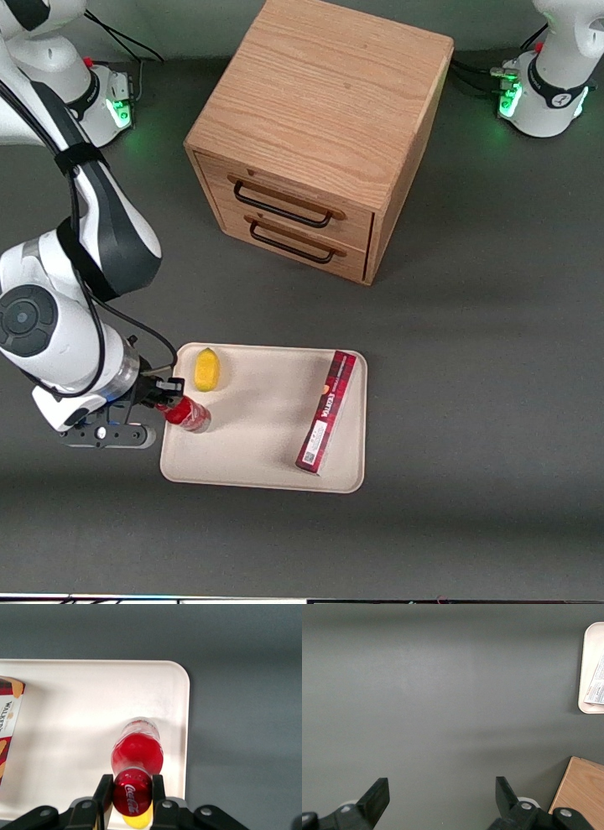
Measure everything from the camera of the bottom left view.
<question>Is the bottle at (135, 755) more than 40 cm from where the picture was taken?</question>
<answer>Nope.</answer>
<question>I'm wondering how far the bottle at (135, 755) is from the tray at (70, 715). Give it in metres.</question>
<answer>About 0.214 m.</answer>
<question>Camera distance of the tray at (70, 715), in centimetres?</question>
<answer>About 35.5 cm.</answer>
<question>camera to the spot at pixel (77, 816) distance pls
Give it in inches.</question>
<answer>About 4.0 in.</answer>
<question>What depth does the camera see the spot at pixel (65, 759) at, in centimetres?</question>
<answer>About 36.1 cm.</answer>
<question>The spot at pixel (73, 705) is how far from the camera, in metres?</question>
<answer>About 0.353 m.</answer>
